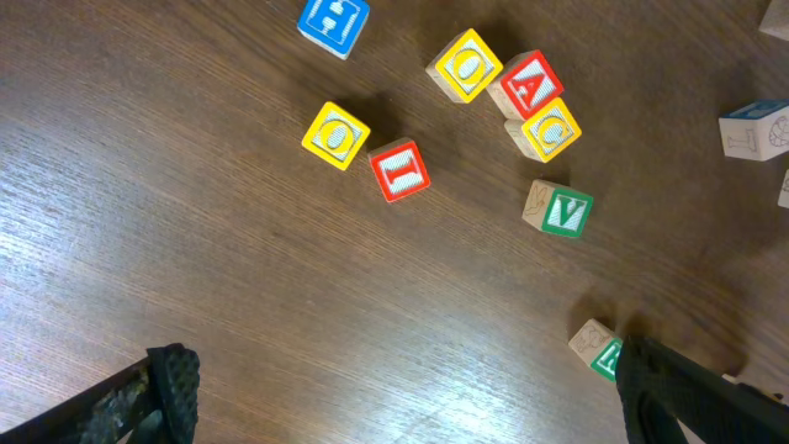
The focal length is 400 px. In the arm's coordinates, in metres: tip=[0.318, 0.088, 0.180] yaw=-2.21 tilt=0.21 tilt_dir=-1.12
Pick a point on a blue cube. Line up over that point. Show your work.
Blue cube: pixel (333, 20)
Where the gripper would land: (366, 198)
Gap right in the picture ~ -0.018 m
Gap up in the picture ~ 0.106 m
Picture right, in the arm's axes = (cos(yaw), sin(yaw)) = (cos(-2.21), sin(-2.21)) = (-0.597, -0.803)
Picture up, in the arm's axes = (-sin(yaw), cos(yaw)) = (0.803, -0.597)
Move = gap right * picture right + gap up * picture up = -0.018 * (-0.597, -0.803) + 0.106 * (0.803, -0.597) = (0.096, -0.049) m
New position = tip + move = (0.318, 0.088) + (0.096, -0.049) = (0.414, 0.039) m
Distance to move = sqrt(0.096**2 + (-0.049)**2) = 0.108 m
Lined up before moving (within 0.02 m)? 0.108 >= 0.02, so no
